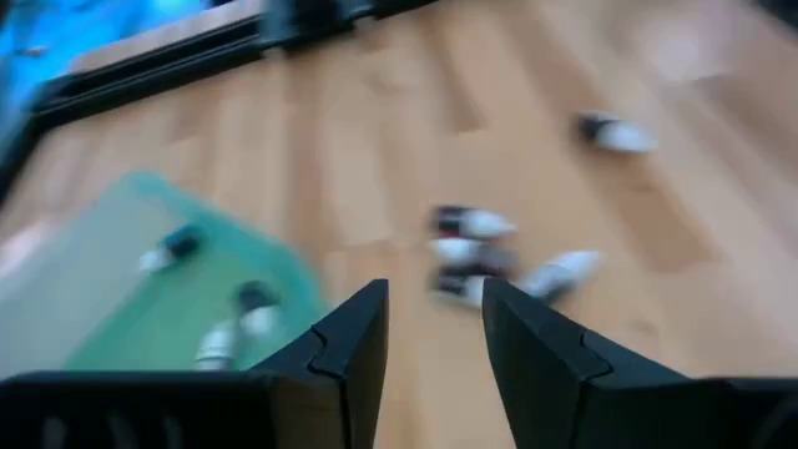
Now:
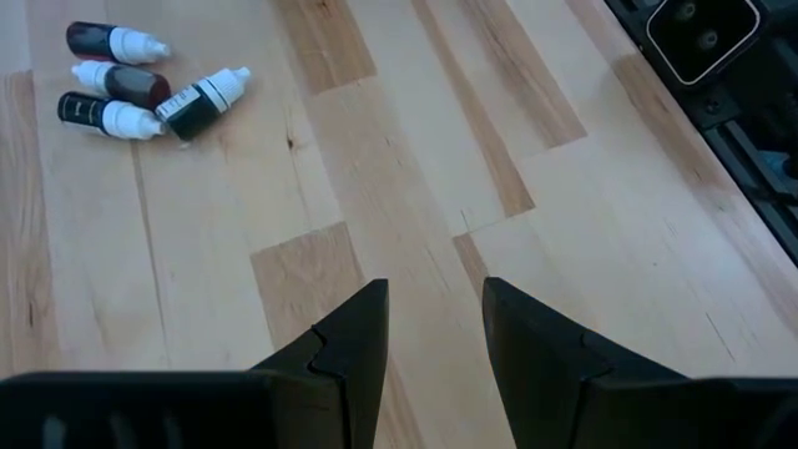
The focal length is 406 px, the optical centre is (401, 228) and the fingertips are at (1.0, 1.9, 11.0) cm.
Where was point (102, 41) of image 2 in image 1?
[459, 218]
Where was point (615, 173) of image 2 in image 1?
out of view
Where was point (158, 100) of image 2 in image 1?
[516, 275]
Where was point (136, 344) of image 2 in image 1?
out of view
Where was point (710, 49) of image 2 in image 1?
out of view
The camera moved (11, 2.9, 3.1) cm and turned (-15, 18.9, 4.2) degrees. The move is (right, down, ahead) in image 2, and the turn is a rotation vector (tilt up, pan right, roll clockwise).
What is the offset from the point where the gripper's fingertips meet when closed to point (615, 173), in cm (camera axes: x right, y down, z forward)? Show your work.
Match in image 1: out of view, so can't triangulate
Estimated depth ≈ 20.0 cm
Right of the camera = (x − centre x) × depth / focal length = (615 − 401) × 20.0 / 406 = 10.5 cm
Down from the camera = (y − centre y) × depth / focal length = (173 − 228) × 20.0 / 406 = -2.7 cm
From the fingertips = (right, down, depth) − fingertips = (10.5, -2.7, 20.0) − (1.0, 1.9, 11.0) = (9.5, -4.6, 9.0) cm
Would the fingertips close on that exact spot? no
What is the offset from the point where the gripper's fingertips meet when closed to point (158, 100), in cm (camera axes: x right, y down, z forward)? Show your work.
Match in image 1: (516, 275)
Lens distortion: small
With the camera's turn undone = (516, 275) rotated by (15, -18.9, -4.2) degrees = (378, 164)
Parallax in x = 378 − 158 = 220 px
Pixels from centre = 378 − 401 = -23 px
Depth = (focal length × move right − pixels from centre × move ahead) / parallax = (406 × 11 − (-23) × 3.1) / 220 = (4466 − (-71.3)) / 220 = 4537.3 / 220 = 20.6 cm
Right of the camera ≈ -12.5 cm
Down from the camera ≈ -6.6 cm
From the fingertips = (right, down, depth) − fingertips = (-12.5, -6.6, 20.6) − (1.0, 1.9, 11.0) = (-13.5, -8.5, 9.6) cm
Would the fingertips close on that exact spot? no
